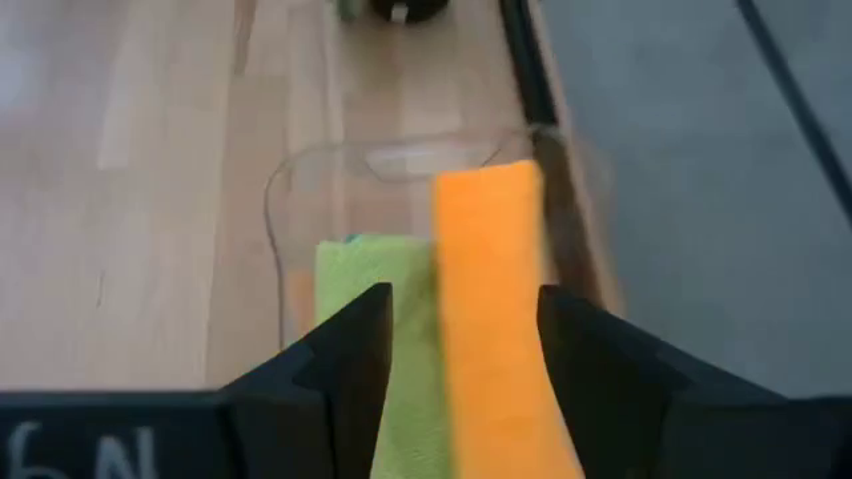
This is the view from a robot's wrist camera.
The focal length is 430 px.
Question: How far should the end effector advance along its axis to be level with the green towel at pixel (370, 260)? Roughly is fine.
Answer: 10cm

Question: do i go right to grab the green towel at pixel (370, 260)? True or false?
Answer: false

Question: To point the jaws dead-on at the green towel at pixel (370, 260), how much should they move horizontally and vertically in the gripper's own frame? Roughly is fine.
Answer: left by 4cm, down by 3cm

